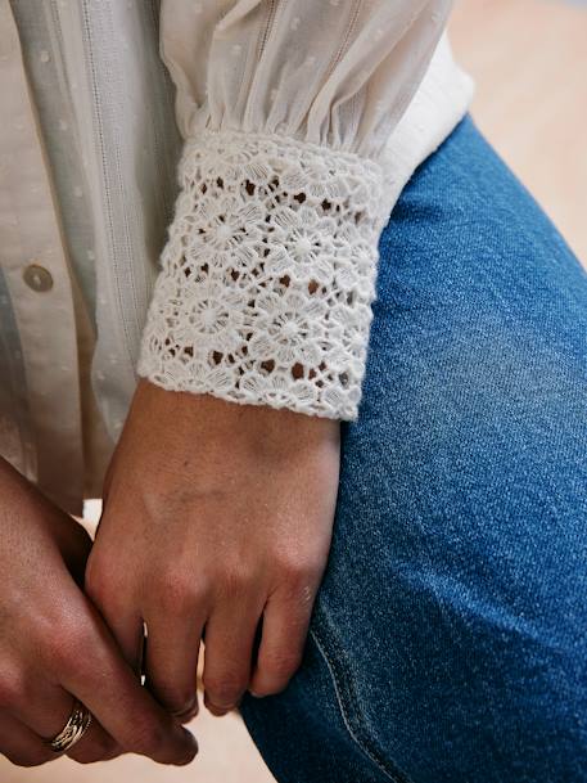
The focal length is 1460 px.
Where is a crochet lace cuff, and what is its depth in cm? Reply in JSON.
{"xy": [269, 275], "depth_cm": 49.0}
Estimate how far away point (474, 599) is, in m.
0.47
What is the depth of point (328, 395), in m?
0.49
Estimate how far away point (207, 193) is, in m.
0.50
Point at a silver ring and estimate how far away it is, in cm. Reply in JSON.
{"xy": [71, 729], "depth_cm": 52.4}
